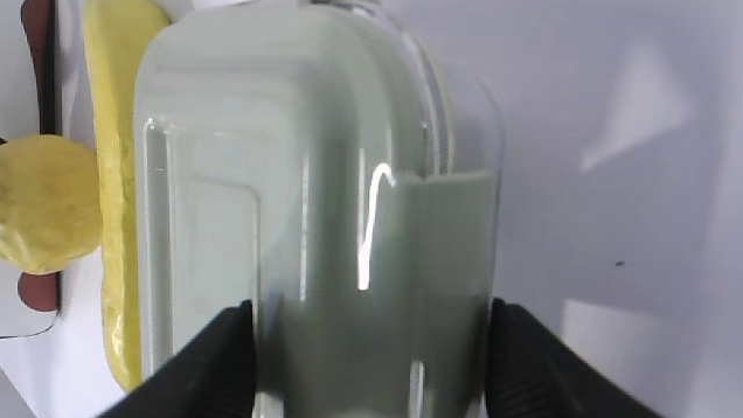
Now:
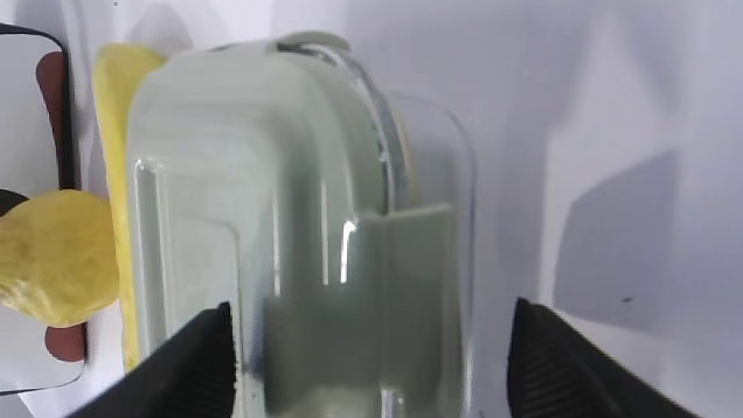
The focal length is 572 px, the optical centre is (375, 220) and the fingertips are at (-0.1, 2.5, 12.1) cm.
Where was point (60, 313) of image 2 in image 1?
[36, 260]
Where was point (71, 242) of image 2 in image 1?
[52, 187]
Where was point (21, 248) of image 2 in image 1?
[1, 191]
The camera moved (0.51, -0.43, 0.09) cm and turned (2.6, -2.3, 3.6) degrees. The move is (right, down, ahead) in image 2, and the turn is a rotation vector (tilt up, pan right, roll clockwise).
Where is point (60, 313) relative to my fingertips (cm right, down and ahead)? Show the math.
Same point in image 1: (36, 260)
Lens distortion: small
Corrected for the turn = (36, 260) rotated by (-2.6, 2.3, -3.6) degrees = (69, 305)
Parallax in x = 69 - 60 = 9 px, too small to triangulate
Depth ≈ 30.6 cm
Right of the camera ≈ -16.7 cm
Down from the camera ≈ 4.9 cm
Offset = (right, down, depth) - fingertips = (-16.7, 4.9, 30.6) - (-0.1, 2.5, 12.1) = (-16.6, 2.4, 18.5) cm
Would the fingertips close on that exact spot? no
